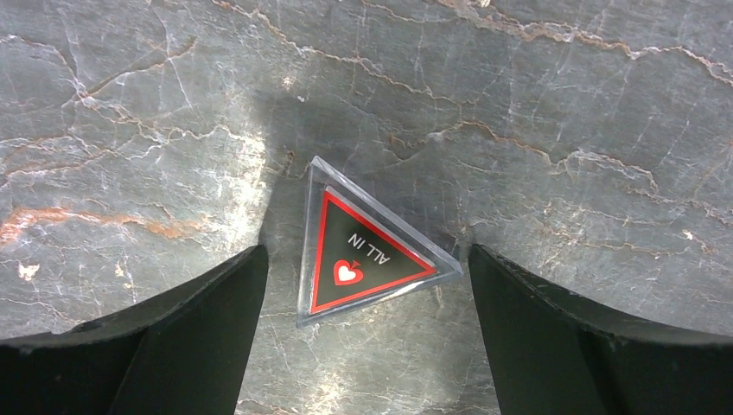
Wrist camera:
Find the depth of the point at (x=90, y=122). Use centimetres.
Roughly 13.1 centimeters.
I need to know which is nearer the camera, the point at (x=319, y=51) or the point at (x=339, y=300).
The point at (x=319, y=51).
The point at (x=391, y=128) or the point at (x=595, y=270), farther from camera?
The point at (x=595, y=270).
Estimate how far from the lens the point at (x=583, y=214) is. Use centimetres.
Roughly 14.5 centimeters.
